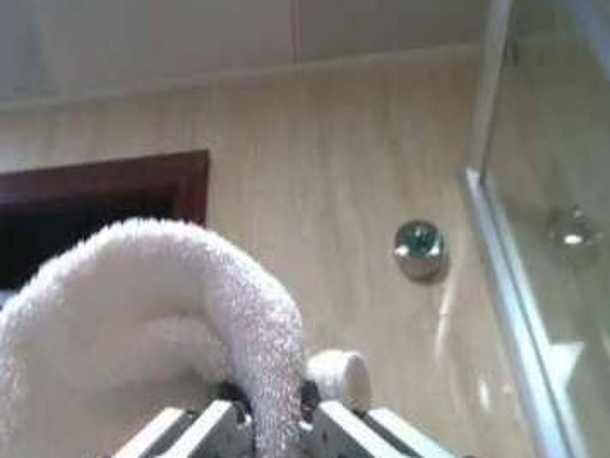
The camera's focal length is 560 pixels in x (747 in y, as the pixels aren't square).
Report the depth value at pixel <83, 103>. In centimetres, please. 140.1 centimetres.
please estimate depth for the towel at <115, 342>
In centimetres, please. 20.6 centimetres.
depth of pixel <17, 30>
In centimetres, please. 128.4 centimetres.
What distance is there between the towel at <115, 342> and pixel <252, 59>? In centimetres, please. 123.1 centimetres.
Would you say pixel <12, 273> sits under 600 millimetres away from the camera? No.
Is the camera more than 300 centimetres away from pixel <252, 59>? No.
